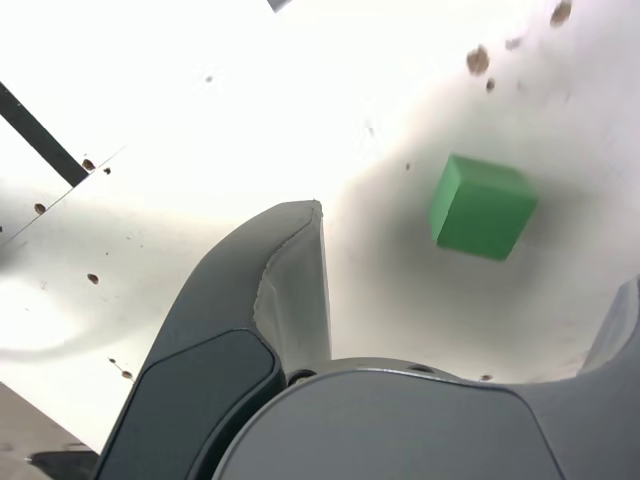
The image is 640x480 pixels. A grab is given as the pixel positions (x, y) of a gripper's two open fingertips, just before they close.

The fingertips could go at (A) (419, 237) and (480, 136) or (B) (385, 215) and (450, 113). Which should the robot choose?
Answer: A

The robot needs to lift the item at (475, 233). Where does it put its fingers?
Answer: [[415, 217], [540, 185]]

